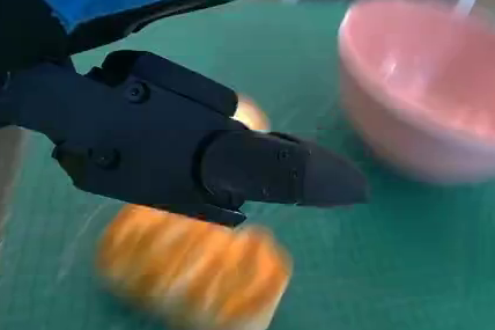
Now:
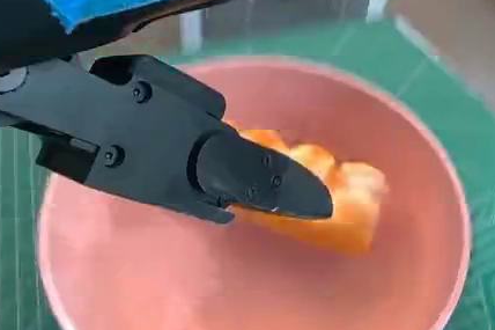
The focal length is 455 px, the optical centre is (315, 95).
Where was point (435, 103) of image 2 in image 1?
out of view
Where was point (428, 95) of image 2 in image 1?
out of view
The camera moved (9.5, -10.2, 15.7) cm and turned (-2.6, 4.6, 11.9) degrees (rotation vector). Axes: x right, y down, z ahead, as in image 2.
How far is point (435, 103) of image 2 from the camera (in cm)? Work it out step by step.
Same point in image 1: out of view, so can't triangulate
Depth ≈ 42.9 cm
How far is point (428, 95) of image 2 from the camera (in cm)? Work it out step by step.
Same point in image 1: out of view, so can't triangulate
Depth ≈ 43.6 cm
